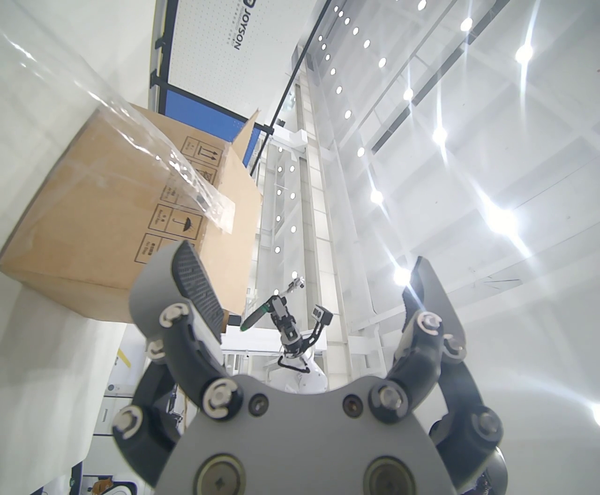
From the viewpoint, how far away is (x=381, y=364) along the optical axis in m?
6.135

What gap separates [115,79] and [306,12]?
205.6 centimetres

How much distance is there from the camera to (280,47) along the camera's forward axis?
5.795 ft

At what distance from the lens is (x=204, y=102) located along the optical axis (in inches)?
81.61

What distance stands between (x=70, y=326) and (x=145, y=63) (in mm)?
437

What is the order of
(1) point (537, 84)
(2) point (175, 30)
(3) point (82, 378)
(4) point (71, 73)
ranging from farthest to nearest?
1. (1) point (537, 84)
2. (2) point (175, 30)
3. (3) point (82, 378)
4. (4) point (71, 73)

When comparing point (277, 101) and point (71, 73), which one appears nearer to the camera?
point (71, 73)

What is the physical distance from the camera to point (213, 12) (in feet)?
5.116

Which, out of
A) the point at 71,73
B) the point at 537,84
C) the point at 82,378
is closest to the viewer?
the point at 71,73

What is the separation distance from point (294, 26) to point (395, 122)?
6.572 m

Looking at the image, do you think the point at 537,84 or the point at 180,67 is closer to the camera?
the point at 180,67

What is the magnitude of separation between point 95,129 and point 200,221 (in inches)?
6.50

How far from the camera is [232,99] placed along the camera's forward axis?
6.763 feet

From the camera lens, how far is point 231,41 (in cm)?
171.4

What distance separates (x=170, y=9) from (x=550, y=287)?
572.2 cm

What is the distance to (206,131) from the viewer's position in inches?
90.21

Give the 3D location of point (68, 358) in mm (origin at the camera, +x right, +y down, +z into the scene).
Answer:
(-396, 186, 343)

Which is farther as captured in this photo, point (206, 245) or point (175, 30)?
point (175, 30)

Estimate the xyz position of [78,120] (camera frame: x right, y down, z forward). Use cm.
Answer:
(-25.6, -14.2, 23.1)

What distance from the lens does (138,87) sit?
34.4 cm

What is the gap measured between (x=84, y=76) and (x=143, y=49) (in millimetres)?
156

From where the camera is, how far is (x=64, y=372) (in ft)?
1.104

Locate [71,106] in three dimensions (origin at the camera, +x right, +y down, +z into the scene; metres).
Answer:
(-0.247, -0.148, 0.214)
